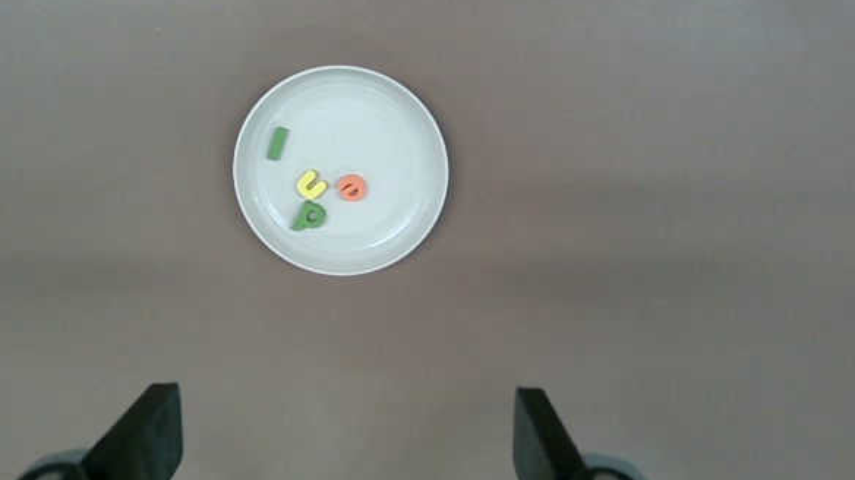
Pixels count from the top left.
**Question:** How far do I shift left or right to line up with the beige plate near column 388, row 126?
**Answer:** 1.3 cm right

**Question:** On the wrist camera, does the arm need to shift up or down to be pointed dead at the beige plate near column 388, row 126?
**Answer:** Up

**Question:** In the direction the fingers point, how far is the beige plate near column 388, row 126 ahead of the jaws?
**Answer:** 38.1 cm

